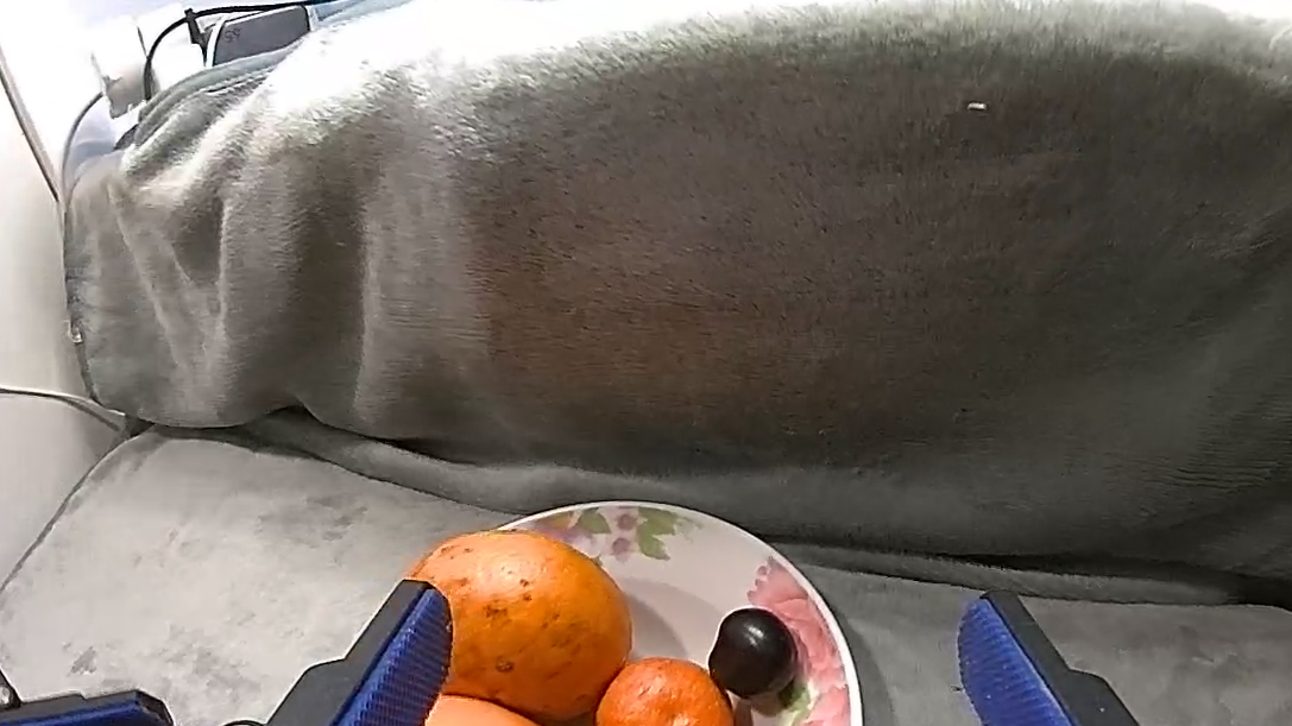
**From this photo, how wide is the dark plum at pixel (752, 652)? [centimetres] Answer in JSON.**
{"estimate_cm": 2.5}

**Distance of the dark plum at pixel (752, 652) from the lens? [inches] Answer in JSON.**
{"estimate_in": 8.0}

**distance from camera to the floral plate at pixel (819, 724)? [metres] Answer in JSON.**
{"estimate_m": 0.196}

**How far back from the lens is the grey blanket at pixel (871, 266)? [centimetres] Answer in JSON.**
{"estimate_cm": 18.8}

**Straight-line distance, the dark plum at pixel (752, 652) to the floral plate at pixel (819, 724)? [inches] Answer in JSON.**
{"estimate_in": 1.2}

